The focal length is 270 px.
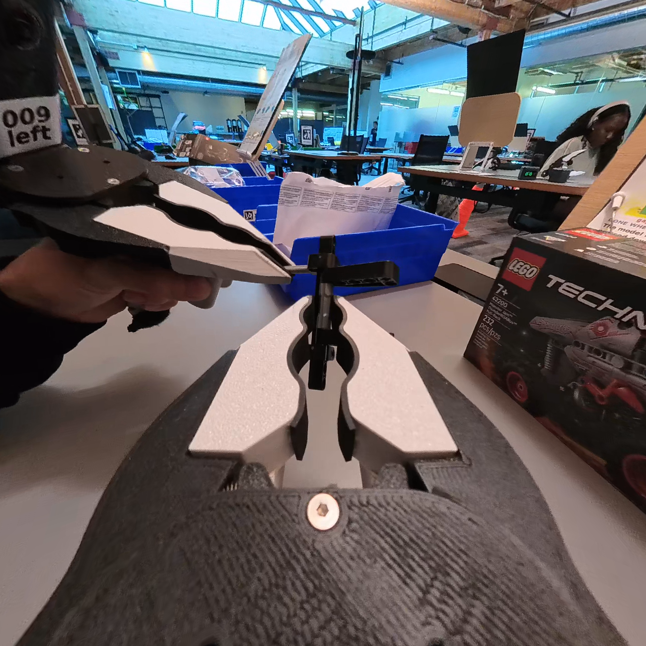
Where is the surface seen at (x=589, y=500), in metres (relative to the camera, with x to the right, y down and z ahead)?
(0.189, 0.126, 0.192)

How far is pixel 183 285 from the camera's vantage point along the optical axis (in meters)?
0.17

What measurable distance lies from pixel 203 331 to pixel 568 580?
0.36 meters

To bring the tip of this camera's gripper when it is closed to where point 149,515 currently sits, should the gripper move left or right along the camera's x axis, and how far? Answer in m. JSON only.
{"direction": "left", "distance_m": 0.033}

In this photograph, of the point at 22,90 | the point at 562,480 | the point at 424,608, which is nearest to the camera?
the point at 424,608

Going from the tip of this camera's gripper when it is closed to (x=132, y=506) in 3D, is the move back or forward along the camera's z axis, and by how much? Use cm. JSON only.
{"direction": "back", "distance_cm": 9.9}

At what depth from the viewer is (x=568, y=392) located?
217 millimetres

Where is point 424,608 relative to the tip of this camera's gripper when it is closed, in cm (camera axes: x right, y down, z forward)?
(1.5, 5.6, -11.3)

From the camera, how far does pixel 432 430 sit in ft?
0.22

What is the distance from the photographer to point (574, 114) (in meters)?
4.56

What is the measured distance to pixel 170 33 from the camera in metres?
4.96

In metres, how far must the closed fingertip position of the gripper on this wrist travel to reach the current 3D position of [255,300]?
0.28

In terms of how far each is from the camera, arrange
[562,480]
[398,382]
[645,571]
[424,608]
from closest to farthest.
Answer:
[424,608] < [398,382] < [645,571] < [562,480]

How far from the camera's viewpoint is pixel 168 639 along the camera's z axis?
0.04 m

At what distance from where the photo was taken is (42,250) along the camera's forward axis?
0.16 m

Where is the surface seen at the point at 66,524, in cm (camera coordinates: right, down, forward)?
(-16.1, 12.7, 17.0)

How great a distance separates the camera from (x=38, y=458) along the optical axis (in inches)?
8.02

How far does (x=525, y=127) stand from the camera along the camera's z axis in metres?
4.46

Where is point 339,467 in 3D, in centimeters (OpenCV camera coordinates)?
(1.3, 11.0, 20.6)

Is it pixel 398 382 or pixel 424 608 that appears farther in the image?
pixel 398 382

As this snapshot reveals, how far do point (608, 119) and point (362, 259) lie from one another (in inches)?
79.03

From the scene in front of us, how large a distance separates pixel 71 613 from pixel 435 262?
0.51 m

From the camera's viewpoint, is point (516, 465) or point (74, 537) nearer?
point (516, 465)

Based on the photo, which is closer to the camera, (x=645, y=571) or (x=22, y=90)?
(x=22, y=90)

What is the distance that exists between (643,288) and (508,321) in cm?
9.3

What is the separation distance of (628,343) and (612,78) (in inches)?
307.75

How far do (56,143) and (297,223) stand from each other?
0.34m
